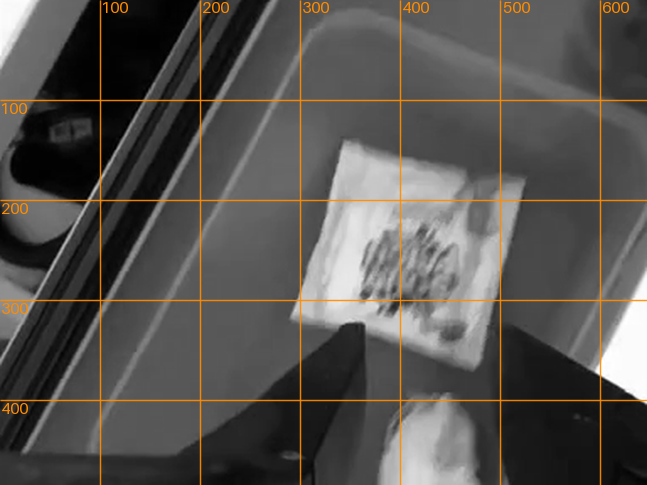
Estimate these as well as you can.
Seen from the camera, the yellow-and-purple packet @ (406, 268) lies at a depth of 0.221 m.
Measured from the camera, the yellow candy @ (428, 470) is 0.162 m away.
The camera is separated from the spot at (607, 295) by 0.155 m.
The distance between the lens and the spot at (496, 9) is 0.248 m.
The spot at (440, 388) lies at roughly 0.218 m from the camera.
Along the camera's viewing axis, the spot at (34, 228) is 1.261 m out.
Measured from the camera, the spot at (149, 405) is 0.206 m away.
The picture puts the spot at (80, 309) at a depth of 0.268 m.
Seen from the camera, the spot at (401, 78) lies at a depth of 0.206 m.
